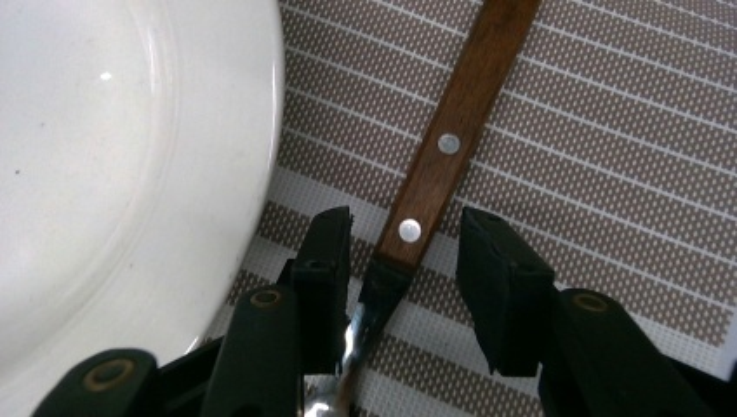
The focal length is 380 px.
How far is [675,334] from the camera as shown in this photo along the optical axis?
11.2 cm

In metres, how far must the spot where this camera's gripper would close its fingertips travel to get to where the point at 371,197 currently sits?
0.01

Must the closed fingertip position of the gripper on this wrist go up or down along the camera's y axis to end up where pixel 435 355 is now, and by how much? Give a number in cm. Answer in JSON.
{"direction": "down", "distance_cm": 3.8}

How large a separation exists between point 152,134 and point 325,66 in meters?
0.06

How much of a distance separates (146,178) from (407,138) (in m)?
0.08

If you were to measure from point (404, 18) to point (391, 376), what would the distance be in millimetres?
116

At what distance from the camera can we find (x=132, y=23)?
4.56 inches

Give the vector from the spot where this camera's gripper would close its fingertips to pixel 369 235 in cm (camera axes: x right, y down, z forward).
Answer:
(-0.8, 0.2, 0.7)

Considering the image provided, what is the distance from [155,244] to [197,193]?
0.68 inches

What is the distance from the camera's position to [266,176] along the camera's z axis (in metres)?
0.09

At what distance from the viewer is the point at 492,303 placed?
0.08 metres

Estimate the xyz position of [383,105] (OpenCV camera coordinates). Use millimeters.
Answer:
(5, -34, 124)

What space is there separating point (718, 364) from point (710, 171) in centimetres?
5.8

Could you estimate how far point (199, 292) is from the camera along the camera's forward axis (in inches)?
3.37

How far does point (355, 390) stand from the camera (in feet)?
0.35

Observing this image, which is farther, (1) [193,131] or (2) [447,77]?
(2) [447,77]

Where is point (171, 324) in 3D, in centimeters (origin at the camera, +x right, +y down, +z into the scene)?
(-4.5, 2.6, 8.6)

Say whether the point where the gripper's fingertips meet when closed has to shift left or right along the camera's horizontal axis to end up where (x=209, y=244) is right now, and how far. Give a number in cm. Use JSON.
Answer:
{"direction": "left", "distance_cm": 4.6}

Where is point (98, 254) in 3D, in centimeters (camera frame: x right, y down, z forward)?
(-8.0, 1.4, 11.2)

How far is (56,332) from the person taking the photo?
0.322 feet

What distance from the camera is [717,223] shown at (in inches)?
4.56

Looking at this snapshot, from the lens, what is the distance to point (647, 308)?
0.11 meters

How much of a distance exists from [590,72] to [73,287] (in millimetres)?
174

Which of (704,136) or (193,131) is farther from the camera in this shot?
(704,136)
